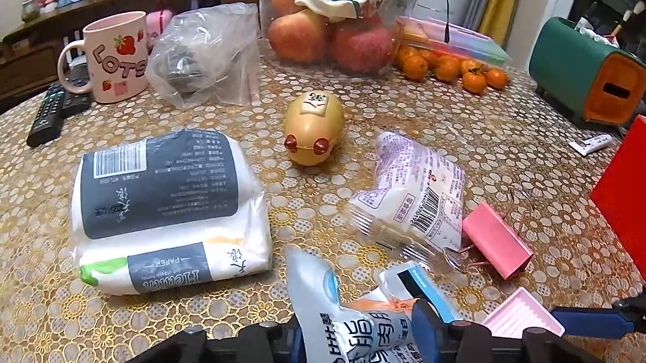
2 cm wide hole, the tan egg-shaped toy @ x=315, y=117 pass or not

No.

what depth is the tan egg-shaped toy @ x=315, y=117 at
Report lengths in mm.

Approximately 246 mm.

